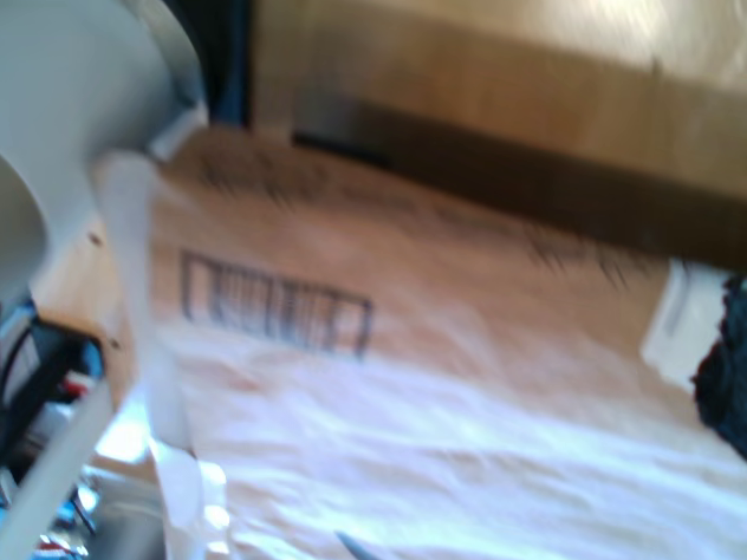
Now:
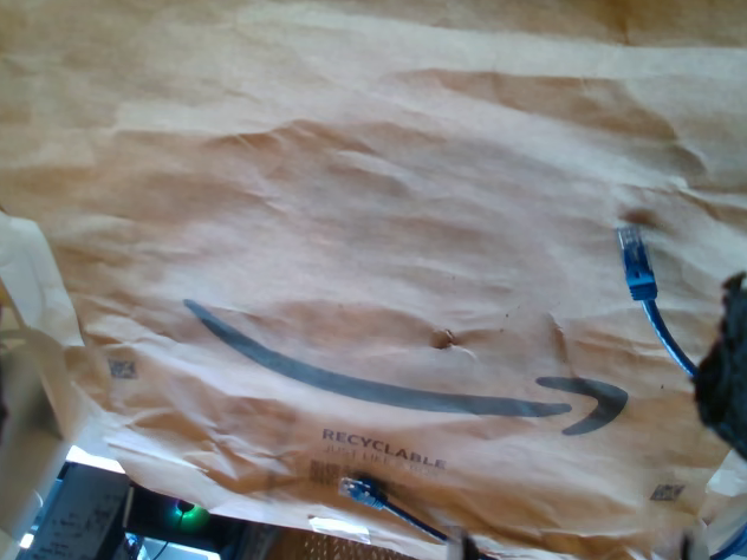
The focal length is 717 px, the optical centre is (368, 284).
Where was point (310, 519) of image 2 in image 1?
out of view
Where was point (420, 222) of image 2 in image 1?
[590, 525]
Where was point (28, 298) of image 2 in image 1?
[185, 508]
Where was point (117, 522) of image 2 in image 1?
out of view
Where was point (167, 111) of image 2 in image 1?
[389, 434]
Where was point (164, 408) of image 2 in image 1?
out of view
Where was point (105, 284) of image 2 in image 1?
[266, 511]
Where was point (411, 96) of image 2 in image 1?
[622, 465]
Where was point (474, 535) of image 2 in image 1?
out of view
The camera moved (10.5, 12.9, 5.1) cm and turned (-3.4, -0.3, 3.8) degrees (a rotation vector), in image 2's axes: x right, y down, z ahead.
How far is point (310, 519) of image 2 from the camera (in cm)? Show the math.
In image 1: out of view, so can't triangulate
Estimated depth: about 59.7 cm
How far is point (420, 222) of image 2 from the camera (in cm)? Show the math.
In image 1: (590, 525)
Lens distortion: small
With the camera's turn undone = (590, 525) rotated by (3.4, 0.3, -3.8) degrees = (604, 464)
Parallax in y = 464 - 222 = 242 px
Pixels from centre = 464 - 284 = 180 px
Depth = (focal length * move down - pixels from centre * move ahead) / parallax = (717 * 12.9 - 180 * 5.1) / 242 = (9249.3 - 918) / 242 = 8331.3 / 242 = 34.4 cm
